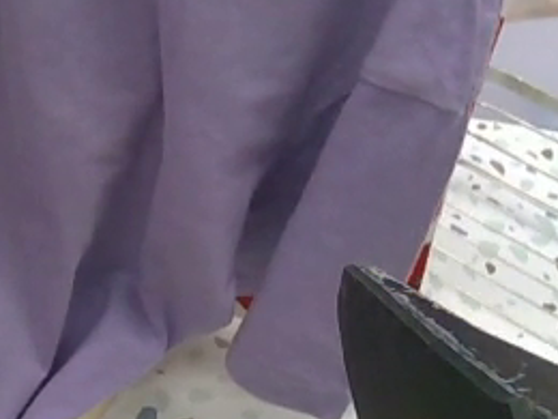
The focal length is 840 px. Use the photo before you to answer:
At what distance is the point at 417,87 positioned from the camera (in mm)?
318

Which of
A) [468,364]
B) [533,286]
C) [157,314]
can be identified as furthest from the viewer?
[533,286]

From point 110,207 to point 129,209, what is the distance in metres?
0.012

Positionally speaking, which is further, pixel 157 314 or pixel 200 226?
pixel 157 314

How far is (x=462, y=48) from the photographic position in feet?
1.012

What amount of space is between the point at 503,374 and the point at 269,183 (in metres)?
0.306

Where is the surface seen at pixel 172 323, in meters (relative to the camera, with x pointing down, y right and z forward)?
(0.061, -0.058, 0.452)

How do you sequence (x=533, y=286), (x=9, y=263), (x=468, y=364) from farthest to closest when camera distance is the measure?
(x=533, y=286) > (x=9, y=263) > (x=468, y=364)

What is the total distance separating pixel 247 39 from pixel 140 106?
64 millimetres

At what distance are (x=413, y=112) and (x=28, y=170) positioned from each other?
177 millimetres

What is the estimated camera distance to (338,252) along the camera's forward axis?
0.371 meters

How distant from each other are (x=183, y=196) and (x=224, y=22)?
3.39 inches

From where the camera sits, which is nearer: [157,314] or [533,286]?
[157,314]

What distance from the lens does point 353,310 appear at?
145 millimetres

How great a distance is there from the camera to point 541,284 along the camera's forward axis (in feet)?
2.397

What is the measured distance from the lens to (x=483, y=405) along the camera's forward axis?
0.096m

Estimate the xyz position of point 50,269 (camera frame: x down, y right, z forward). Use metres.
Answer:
(0.031, -0.115, 0.414)

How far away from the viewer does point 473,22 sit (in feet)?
1.000

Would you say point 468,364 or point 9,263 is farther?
point 9,263

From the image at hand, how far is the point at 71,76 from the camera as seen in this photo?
0.353 metres

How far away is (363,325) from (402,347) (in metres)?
0.019

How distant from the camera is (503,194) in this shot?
2.655ft

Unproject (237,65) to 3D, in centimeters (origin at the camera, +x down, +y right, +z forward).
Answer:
(-5.9, -1.8, 34.0)
